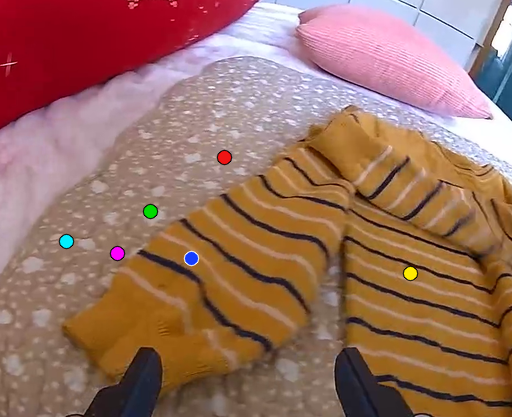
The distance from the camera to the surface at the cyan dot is 0.207 m.
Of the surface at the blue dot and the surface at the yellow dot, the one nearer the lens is the surface at the blue dot.
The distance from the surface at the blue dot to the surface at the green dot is 0.064 m.
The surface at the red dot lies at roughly 0.335 m from the camera.
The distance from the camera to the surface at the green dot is 0.252 m.
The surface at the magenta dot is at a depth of 0.214 m.
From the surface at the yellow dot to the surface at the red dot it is 0.200 m.
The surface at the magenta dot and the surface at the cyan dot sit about 0.037 m from each other.
